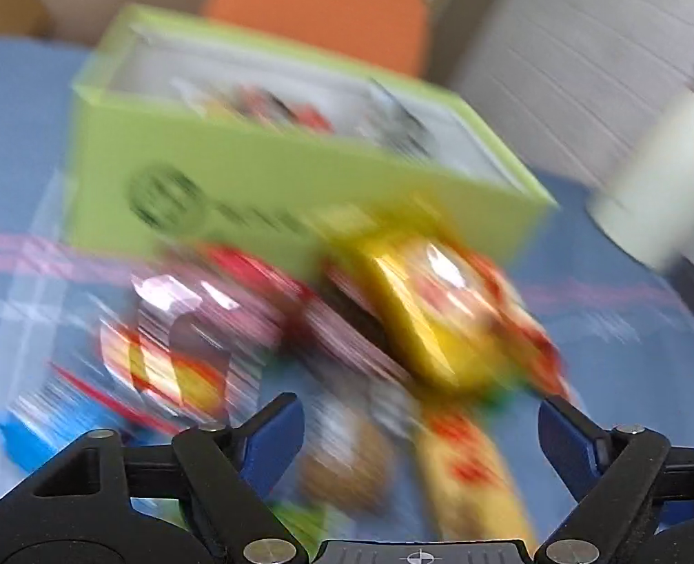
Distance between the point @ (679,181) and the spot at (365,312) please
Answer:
46.8 cm.
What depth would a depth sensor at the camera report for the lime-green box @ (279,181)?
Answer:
25.8 cm.
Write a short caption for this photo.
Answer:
A blurry view of a gripper over colorful packets on a table beside an open box.
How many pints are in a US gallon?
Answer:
Eight pints.
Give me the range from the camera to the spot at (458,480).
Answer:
21.1 cm.
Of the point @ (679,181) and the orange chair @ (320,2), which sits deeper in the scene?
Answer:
The orange chair.
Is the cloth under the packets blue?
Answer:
Yes, it's mostly blue.
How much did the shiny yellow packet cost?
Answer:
The photo doesn't show its price.
